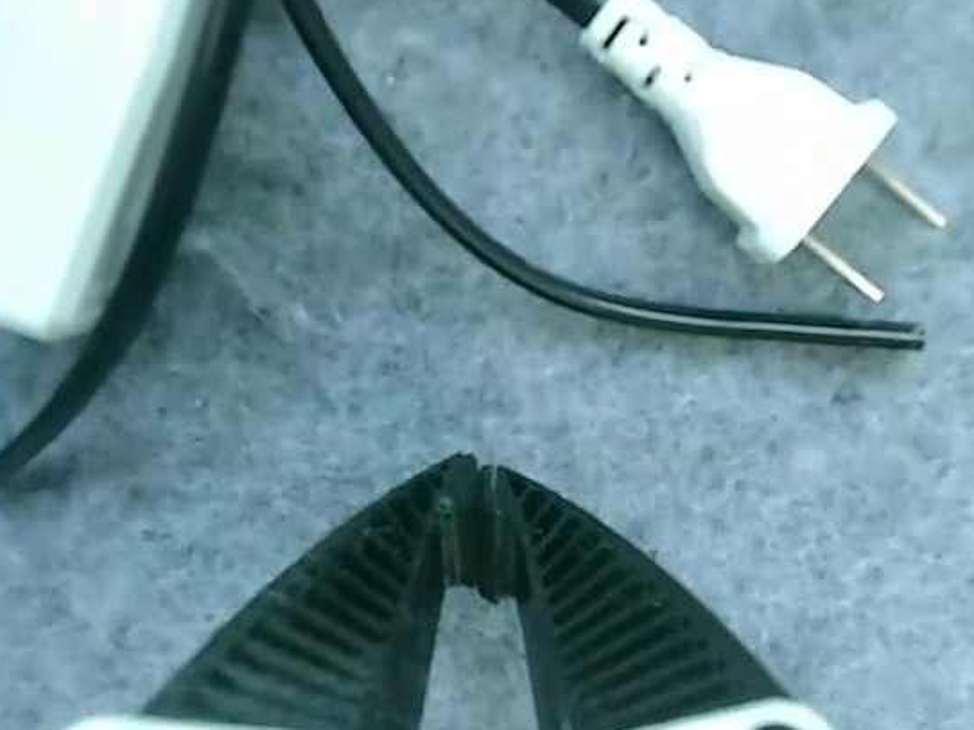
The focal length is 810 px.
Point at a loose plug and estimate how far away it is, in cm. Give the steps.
Pixel: (750, 130)
Edge pixels: (726, 210), (792, 69)
Apparent span = √((792 - 726)² + (210 - 69)²) = 156 px
Actual span ≈ 2.2 cm
Depth = focal length · actual span / apparent span = 810 · 2.2 / 156 = 11.4 cm
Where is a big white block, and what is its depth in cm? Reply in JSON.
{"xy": [58, 103], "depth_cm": 9.5}
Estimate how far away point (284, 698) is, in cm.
7.8
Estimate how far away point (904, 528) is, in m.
0.130
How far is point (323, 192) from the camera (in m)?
0.128
